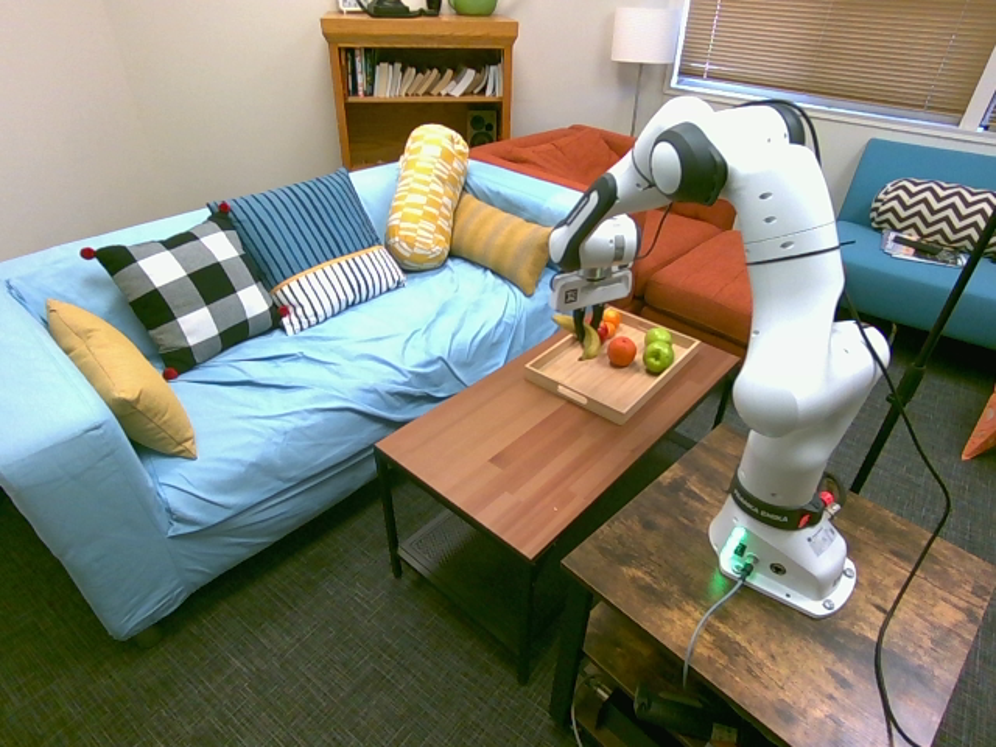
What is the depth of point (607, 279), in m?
1.37
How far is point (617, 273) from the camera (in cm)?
135.3
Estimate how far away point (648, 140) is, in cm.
93.8
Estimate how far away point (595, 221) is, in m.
1.07
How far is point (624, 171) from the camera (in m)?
1.01
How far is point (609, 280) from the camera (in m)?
1.37
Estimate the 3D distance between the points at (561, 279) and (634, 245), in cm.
18.7
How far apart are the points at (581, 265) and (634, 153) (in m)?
0.25
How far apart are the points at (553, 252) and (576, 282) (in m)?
0.15
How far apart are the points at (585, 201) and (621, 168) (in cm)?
9.1
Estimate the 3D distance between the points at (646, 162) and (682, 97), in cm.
10.2
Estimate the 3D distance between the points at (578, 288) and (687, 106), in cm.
50.6
